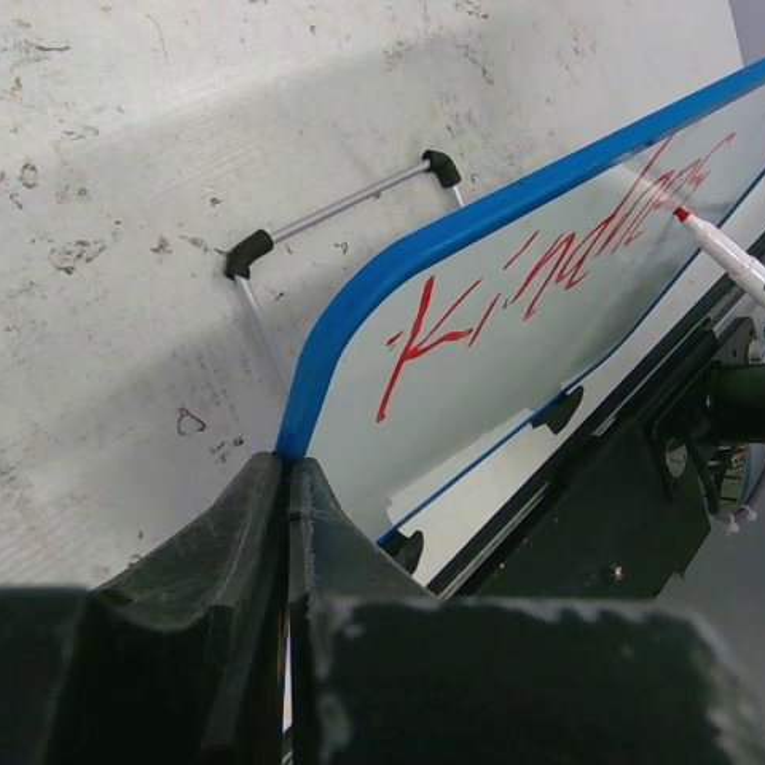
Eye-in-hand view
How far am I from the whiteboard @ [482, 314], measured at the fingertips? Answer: 0.059 m
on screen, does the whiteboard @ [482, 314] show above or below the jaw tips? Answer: above
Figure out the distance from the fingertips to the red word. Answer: 0.088 m
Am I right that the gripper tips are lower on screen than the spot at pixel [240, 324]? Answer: yes
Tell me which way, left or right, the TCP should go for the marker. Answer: right
